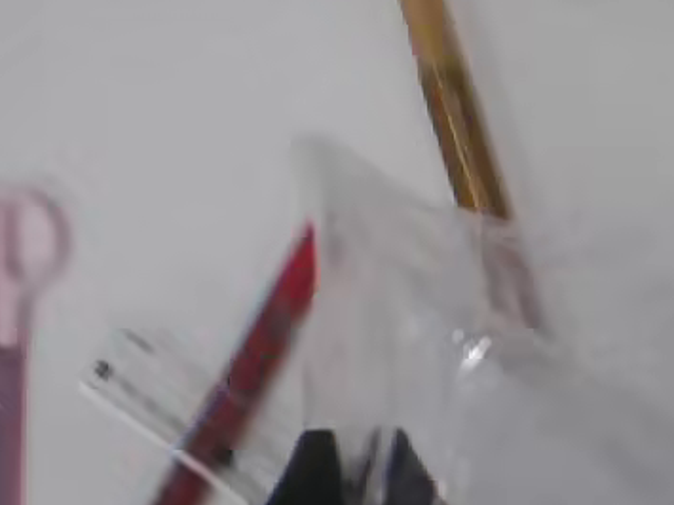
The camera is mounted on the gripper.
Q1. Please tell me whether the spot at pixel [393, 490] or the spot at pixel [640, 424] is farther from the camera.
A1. The spot at pixel [640, 424].

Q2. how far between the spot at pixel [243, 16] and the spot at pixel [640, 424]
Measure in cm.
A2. 18.6 centimetres.

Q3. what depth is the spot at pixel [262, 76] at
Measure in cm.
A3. 31.8 centimetres.

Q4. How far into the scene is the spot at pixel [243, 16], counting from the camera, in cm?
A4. 32.0 centimetres.

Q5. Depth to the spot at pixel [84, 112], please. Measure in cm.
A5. 34.0 centimetres.

